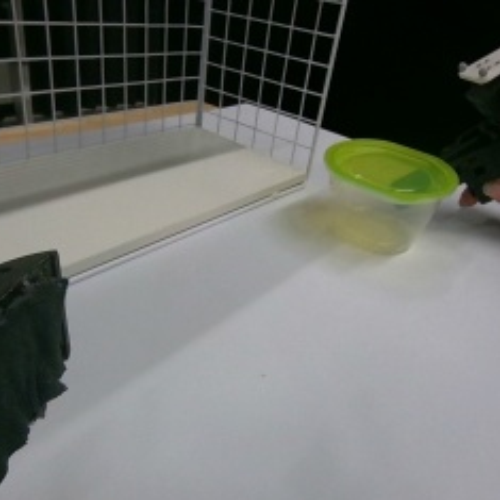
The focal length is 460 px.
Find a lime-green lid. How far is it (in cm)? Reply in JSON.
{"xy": [386, 167], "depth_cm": 41.4}
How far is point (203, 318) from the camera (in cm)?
27.5
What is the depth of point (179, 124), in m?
0.562
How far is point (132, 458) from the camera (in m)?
0.192
